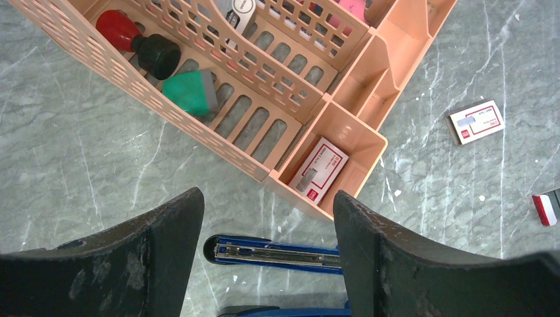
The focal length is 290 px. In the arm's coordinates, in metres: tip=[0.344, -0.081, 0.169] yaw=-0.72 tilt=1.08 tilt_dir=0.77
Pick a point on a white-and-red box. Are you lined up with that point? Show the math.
White-and-red box: pixel (315, 175)
Going straight down, the gripper lands at: (251, 203)
Offset right in the image ≈ 0.066 m
Offset up in the image ≈ 0.030 m
Image right, in the arm's axes = (cos(yaw), sin(yaw)) = (cos(-0.72), sin(-0.72)) = (0.752, -0.659)
Image up, in the arm's axes = (-sin(yaw), cos(yaw)) = (0.659, 0.752)
Move = offset right · image right + offset up · image up = 0.066 · (0.752, -0.659) + 0.030 · (0.659, 0.752) = (0.069, -0.021) m
Goal = tip + move = (0.344, -0.081) + (0.069, -0.021) = (0.413, -0.102) m
Length of the move = √(0.069² + (-0.021)²) = 0.072 m
Lined up (within 0.02 m)? 0.072 ≥ 0.02, so no
